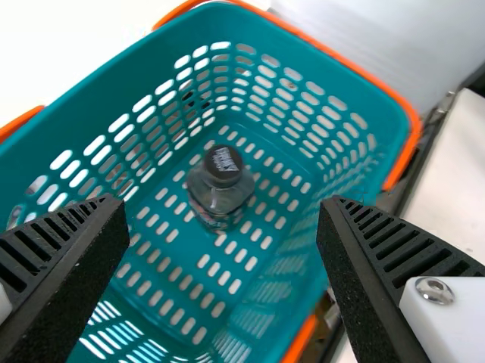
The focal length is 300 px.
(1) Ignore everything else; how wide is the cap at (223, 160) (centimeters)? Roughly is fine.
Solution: 3 centimeters.
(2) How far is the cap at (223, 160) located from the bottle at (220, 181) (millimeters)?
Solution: 21 millimeters.
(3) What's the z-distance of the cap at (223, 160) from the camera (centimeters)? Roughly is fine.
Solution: 28 centimeters.
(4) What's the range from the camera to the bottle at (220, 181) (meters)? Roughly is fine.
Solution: 0.27 meters.
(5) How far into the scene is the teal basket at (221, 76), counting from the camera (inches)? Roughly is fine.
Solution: 16 inches.
